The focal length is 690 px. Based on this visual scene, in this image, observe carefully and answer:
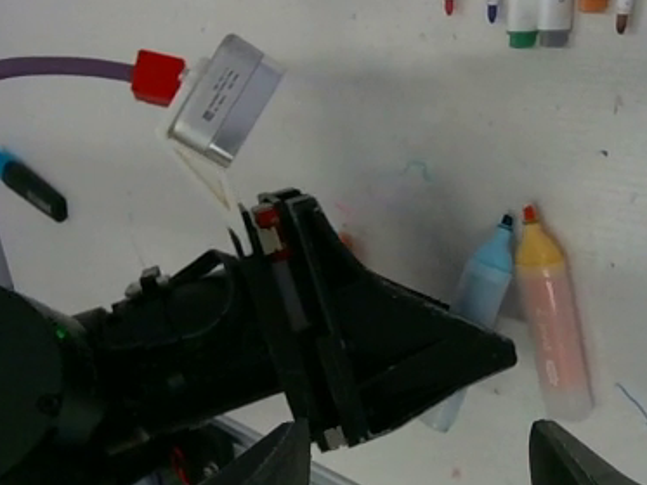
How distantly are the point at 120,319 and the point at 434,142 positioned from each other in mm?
161

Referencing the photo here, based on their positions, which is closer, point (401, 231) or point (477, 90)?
point (477, 90)

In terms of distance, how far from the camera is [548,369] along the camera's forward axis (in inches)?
11.92

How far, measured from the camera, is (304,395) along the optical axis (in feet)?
0.852

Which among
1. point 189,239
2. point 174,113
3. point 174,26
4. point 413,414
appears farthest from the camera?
point 189,239

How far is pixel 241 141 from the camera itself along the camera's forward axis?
25.3 centimetres

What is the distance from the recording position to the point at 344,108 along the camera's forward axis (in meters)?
0.362

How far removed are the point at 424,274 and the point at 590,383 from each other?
0.336ft

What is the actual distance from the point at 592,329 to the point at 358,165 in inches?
5.86

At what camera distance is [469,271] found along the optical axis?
1.024 ft

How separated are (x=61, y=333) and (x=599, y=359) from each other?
22.4 cm

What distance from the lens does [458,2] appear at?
0.295 meters

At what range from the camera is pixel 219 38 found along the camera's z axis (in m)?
0.413

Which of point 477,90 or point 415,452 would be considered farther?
point 415,452

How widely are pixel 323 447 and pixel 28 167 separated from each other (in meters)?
0.485

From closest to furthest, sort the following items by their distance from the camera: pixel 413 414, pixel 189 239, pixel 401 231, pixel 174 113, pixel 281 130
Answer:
1. pixel 174 113
2. pixel 413 414
3. pixel 401 231
4. pixel 281 130
5. pixel 189 239

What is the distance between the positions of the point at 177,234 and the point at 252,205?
96 mm

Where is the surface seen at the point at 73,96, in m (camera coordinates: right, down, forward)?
(-0.186, -0.110, 0.552)

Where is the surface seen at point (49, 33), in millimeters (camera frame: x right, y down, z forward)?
(-201, -154, 547)

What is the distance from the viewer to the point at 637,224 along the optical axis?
0.875ft

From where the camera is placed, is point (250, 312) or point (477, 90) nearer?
point (250, 312)

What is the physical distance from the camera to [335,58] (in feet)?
1.166

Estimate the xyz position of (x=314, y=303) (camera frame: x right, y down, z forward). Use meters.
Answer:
(-0.003, 0.024, 0.266)
